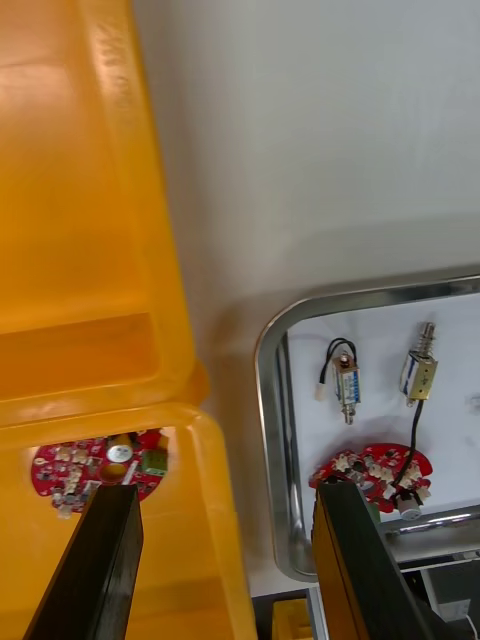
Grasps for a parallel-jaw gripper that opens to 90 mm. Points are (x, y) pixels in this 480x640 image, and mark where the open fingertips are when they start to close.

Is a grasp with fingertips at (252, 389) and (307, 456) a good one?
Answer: No

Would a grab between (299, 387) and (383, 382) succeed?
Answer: Yes

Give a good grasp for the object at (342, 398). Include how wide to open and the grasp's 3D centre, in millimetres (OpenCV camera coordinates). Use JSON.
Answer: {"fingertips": [[317, 387], [367, 381]], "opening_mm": 35, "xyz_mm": [77, 51, 270]}

